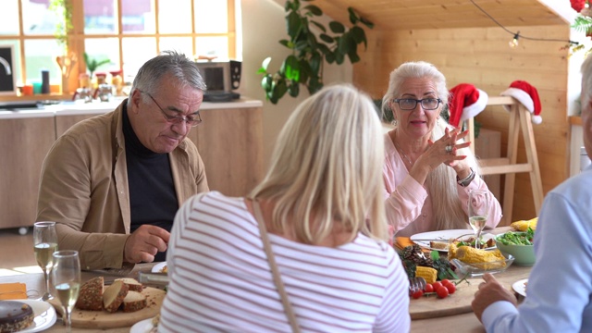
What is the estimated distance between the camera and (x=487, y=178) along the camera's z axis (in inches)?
195

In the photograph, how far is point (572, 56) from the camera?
445 cm

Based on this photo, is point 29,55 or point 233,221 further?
point 29,55

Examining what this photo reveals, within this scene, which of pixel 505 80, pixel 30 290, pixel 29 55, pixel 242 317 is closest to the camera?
pixel 242 317

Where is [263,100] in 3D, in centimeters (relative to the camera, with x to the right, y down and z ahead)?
(-27, -54, 661)

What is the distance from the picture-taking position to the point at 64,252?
171cm

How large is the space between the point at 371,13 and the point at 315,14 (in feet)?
1.37

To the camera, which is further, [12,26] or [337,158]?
[12,26]

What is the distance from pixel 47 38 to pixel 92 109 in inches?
37.8

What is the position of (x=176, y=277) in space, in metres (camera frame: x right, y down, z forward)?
(-0.22, 0.21, 1.52)

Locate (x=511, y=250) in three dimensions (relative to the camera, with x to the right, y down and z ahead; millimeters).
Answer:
(612, 238, 2324)

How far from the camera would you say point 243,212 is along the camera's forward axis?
1.45 m

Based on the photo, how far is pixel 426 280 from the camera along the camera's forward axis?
2.12 meters

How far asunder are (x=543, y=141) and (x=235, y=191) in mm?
2195

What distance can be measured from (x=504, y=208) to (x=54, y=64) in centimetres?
342

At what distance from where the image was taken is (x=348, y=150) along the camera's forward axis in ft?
4.77

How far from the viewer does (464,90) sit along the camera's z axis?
4508 millimetres

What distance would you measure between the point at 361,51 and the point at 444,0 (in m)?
1.76

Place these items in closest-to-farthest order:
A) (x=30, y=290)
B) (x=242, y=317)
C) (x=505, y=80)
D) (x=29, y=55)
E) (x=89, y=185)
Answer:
1. (x=242, y=317)
2. (x=30, y=290)
3. (x=89, y=185)
4. (x=505, y=80)
5. (x=29, y=55)

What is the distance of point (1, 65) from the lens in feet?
19.1

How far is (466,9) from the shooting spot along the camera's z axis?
501 cm

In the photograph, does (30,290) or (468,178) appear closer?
(30,290)

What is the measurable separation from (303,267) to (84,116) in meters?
4.22
